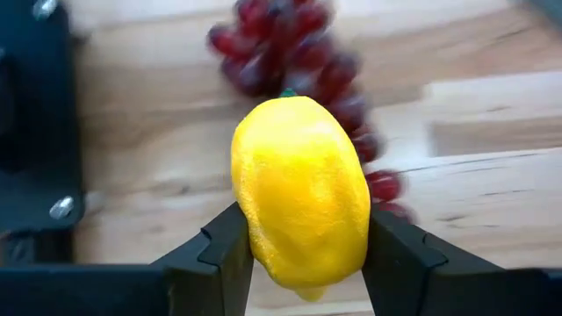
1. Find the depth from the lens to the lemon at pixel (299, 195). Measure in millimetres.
80 mm
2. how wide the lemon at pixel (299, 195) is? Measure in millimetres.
37 mm
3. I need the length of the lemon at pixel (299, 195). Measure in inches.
2.4 in
